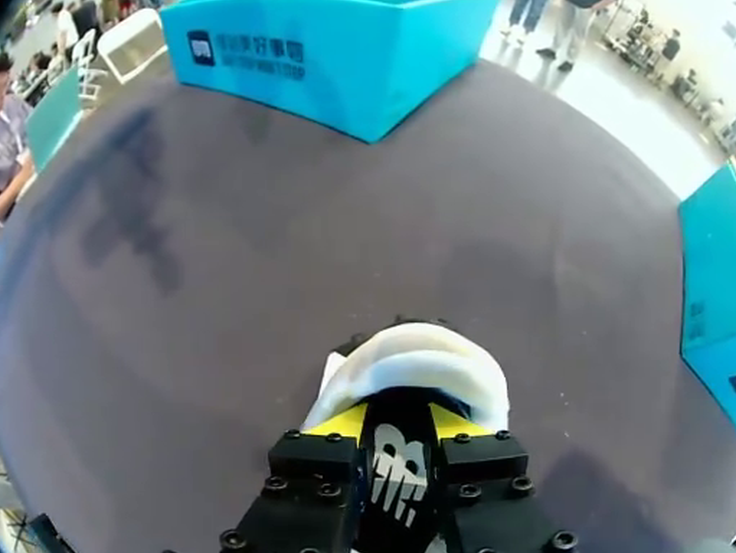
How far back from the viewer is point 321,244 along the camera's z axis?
224 millimetres

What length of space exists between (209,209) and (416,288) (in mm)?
188

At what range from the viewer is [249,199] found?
0.786ft

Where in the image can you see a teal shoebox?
(339, 28)

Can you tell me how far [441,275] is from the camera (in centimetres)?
21.8

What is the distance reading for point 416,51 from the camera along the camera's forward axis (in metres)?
0.21

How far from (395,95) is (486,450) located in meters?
0.27

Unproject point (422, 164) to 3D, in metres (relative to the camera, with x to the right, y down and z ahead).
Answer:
(0.048, -0.103, 0.262)

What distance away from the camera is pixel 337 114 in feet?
0.85

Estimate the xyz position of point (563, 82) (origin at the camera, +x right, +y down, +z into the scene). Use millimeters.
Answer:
(1722, -1841, 1935)

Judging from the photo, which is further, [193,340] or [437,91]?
[437,91]

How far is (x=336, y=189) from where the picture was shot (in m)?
0.25

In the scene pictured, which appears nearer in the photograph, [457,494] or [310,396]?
[457,494]

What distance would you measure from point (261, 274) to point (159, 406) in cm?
12.9

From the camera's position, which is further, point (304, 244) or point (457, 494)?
point (304, 244)

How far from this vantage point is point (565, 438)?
168mm

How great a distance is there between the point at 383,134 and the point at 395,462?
26.7cm

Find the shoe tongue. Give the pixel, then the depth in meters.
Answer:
[398,477], 0.105 meters

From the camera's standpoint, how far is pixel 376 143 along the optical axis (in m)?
0.27
